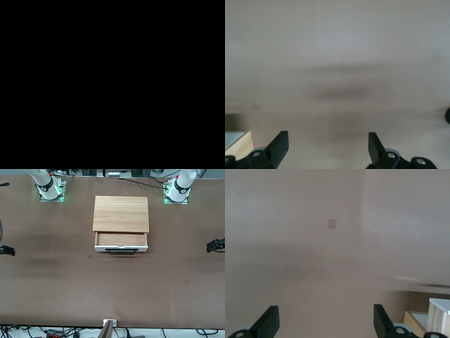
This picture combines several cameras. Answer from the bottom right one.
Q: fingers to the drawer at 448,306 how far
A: About 37.7 centimetres
